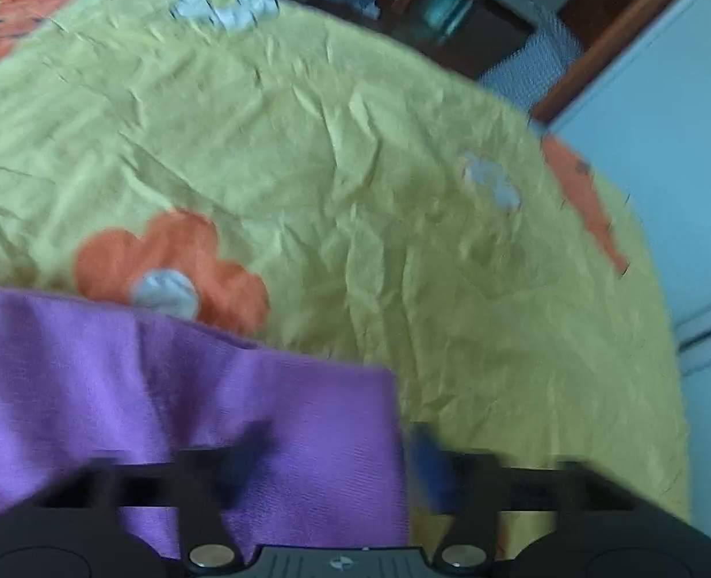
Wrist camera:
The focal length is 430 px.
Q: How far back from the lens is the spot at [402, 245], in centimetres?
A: 25.8 centimetres
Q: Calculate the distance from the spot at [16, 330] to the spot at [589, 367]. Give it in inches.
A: 13.9 inches
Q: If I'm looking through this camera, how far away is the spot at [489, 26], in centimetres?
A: 281.8 centimetres
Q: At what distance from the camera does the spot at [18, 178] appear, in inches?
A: 7.0 inches
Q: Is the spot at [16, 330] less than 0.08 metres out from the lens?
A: no
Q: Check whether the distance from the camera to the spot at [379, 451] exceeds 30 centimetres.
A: no
